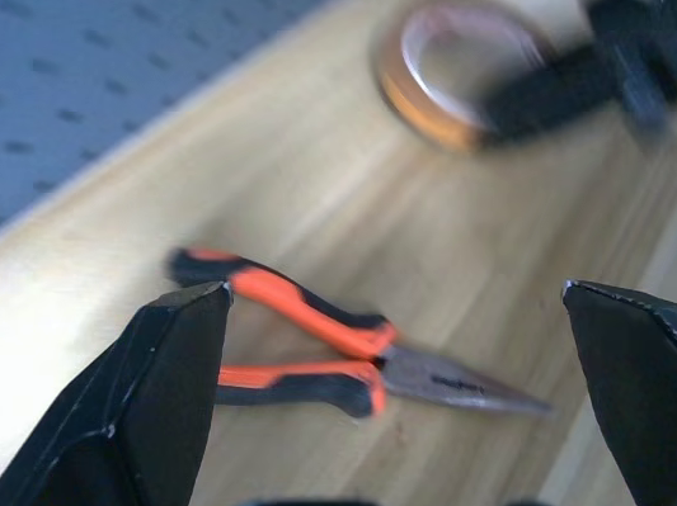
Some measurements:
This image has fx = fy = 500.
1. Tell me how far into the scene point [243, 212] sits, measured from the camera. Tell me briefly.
I'd say 23.4 centimetres.
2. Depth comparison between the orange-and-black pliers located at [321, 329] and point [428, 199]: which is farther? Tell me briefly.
The farther one is point [428, 199].
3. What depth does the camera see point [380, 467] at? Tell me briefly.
Estimated at 18.3 centimetres.
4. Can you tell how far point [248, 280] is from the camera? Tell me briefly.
Around 19.9 centimetres.
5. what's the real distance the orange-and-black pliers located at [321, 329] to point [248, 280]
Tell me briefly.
I'd say 3.5 centimetres.
